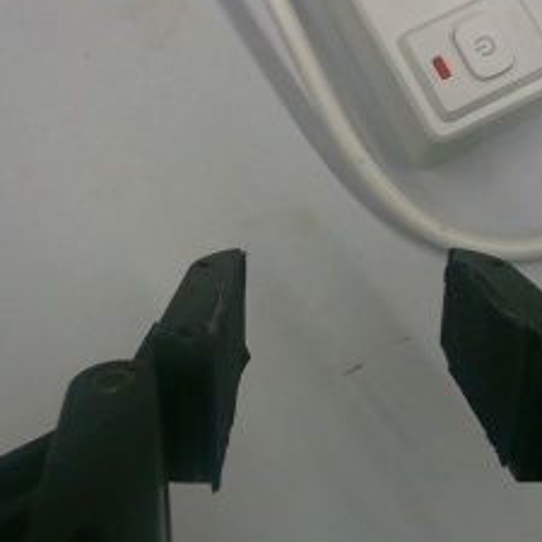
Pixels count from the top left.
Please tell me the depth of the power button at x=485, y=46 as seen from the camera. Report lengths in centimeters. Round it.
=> 15cm
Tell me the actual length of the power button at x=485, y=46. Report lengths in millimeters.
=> 18mm
